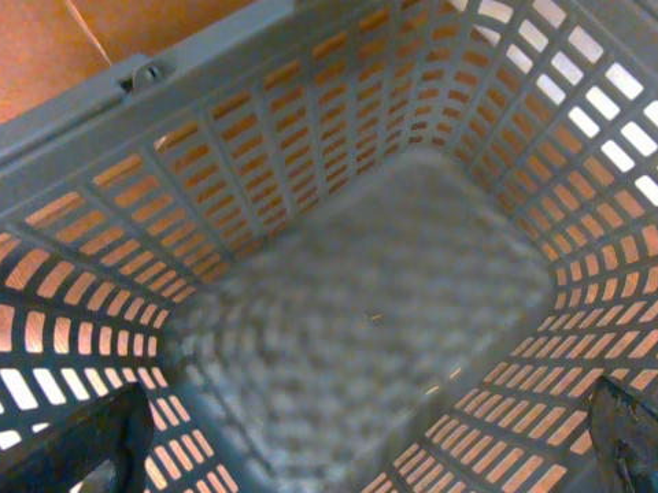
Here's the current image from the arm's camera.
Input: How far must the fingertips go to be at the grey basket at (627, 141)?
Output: The gap is 294 millimetres.
